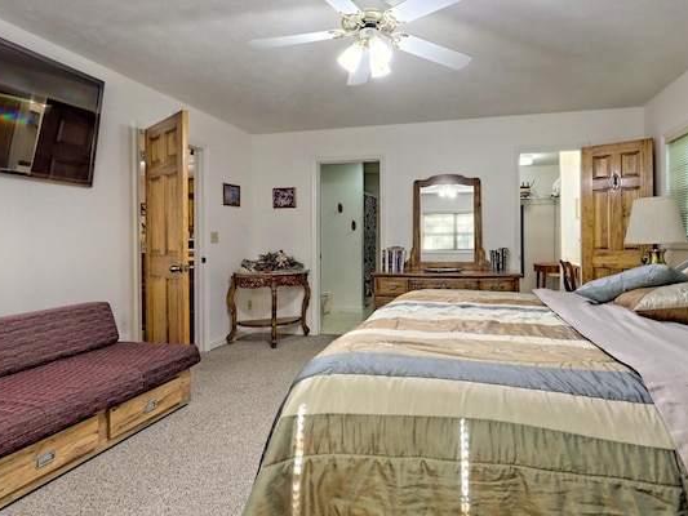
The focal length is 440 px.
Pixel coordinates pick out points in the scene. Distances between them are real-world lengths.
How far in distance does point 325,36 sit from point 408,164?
2.81m

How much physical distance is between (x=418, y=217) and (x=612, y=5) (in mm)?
2657

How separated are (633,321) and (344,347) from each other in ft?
3.96

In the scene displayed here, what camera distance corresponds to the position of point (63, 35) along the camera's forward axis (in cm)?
269

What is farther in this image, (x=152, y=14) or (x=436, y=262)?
(x=436, y=262)

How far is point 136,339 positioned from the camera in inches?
136

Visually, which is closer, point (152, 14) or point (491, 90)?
point (152, 14)

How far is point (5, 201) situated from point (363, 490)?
8.79 ft

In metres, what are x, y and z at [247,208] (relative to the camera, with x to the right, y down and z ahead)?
(-1.15, -0.59, 5.15)

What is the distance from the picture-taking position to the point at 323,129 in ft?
16.5

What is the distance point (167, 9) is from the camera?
2383 millimetres

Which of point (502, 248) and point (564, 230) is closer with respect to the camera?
point (502, 248)

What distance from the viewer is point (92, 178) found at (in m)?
3.05

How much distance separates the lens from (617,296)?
2.20 m

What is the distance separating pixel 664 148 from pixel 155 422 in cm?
455

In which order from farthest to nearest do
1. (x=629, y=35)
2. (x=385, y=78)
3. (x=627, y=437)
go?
1. (x=385, y=78)
2. (x=629, y=35)
3. (x=627, y=437)

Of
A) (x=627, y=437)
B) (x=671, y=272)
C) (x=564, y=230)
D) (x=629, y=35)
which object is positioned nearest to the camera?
(x=627, y=437)

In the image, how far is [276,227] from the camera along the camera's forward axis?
524 cm

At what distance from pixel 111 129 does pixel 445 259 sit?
11.1 feet

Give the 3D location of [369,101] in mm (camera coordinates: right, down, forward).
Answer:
(235, -1442, 4014)

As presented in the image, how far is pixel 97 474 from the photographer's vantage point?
1992 millimetres

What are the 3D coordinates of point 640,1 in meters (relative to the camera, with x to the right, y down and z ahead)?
(1.59, -1.37, 2.37)

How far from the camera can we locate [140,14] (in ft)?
8.00
